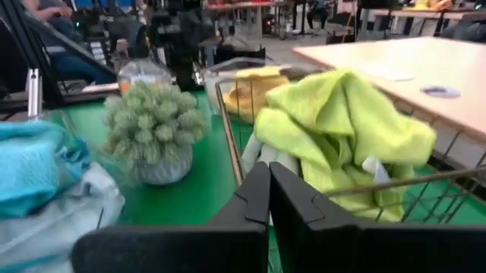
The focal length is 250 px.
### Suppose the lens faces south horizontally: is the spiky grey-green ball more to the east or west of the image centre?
east

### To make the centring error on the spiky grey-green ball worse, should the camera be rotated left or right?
right

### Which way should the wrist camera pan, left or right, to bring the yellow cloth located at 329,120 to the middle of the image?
right

